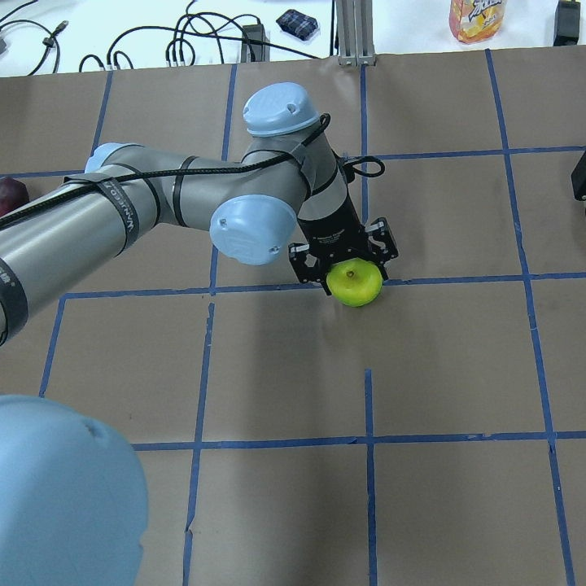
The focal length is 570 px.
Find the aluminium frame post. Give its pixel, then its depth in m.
(355, 30), 0.995 m
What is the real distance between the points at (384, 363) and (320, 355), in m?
0.10
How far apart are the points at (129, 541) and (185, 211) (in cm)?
36.0
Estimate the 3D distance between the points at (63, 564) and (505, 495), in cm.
62.1
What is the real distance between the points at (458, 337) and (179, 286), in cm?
44.2
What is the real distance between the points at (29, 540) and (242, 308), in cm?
66.4
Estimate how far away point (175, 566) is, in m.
0.73
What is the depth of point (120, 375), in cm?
83.9
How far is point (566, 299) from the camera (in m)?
0.86
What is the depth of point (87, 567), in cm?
25.3
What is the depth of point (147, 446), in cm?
79.8
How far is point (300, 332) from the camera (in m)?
0.86
